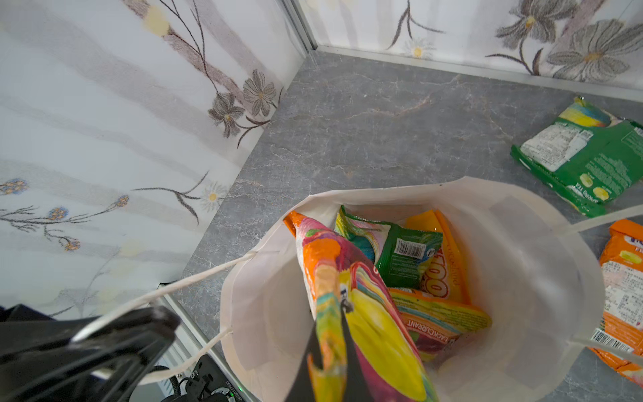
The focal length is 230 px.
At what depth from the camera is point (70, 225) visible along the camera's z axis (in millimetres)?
402

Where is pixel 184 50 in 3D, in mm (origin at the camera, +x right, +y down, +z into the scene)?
(-285, -259, 442)

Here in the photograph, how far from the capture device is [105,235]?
448mm

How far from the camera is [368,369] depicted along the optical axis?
0.246 feet

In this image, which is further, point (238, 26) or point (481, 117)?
point (238, 26)

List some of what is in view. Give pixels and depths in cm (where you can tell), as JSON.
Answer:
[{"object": "BLACKCURRANT packet", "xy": [438, 320]}, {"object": "bagged green packet", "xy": [407, 257]}, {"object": "loose orange packet", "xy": [623, 295]}, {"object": "loose green packet", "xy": [584, 156], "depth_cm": 31.8}, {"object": "orange-yellow packet", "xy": [442, 275]}]

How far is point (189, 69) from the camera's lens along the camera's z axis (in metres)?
0.46

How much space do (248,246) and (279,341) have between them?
37.6cm

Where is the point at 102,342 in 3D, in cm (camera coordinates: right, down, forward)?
(-9.1, 5.6, 9.1)

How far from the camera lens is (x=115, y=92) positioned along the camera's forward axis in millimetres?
386

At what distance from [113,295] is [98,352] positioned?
22.93 inches

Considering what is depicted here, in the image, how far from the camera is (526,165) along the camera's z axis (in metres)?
0.36

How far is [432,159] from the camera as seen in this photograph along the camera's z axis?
42.8cm

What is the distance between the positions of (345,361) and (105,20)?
537 millimetres

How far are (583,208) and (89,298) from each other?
875 mm

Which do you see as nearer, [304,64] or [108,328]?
[108,328]

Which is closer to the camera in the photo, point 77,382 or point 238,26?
point 77,382

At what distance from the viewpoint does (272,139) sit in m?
0.59
